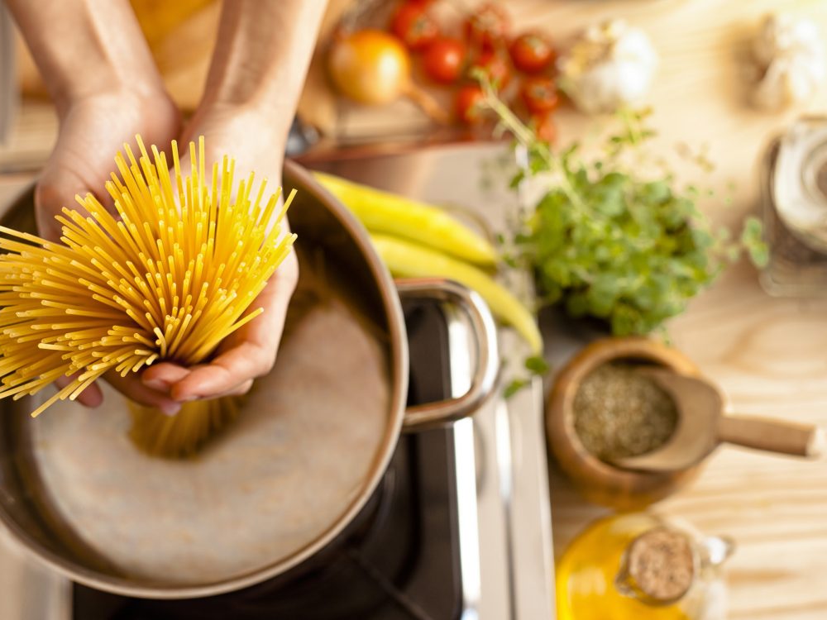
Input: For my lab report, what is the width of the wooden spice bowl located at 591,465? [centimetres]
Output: 10
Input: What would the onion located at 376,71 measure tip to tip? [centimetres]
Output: 9
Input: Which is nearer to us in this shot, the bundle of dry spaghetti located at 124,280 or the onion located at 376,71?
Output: bundle of dry spaghetti
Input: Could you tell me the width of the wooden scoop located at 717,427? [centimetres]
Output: 4
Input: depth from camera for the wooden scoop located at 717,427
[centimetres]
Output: 66
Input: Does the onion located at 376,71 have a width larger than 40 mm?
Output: Yes.
